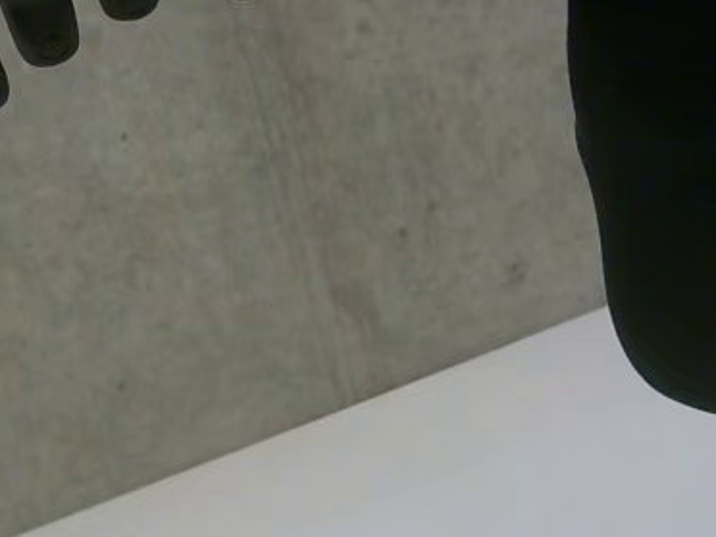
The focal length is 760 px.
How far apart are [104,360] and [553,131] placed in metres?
0.507

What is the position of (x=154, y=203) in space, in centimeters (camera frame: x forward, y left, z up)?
(66.7, 18.3, 5.9)

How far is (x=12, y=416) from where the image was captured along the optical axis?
0.644 meters

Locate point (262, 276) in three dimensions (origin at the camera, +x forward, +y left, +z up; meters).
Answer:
(0.716, 0.092, -0.008)

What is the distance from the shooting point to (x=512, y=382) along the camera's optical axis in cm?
74.7

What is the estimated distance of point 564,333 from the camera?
82.0 cm

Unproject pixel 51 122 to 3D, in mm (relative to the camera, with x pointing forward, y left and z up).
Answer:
(623, 263, 126)

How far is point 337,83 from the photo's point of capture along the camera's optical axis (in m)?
0.717

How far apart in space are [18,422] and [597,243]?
0.621 m

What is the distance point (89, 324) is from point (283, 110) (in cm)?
26.5

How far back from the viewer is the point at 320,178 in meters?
0.724

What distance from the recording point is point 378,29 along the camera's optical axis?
2.377 feet

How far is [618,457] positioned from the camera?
0.611 metres

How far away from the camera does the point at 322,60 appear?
70.8 centimetres

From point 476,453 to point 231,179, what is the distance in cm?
32.4

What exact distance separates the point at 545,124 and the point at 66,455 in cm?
57.7

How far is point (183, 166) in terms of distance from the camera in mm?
672

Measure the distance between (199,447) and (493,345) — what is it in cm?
32.6
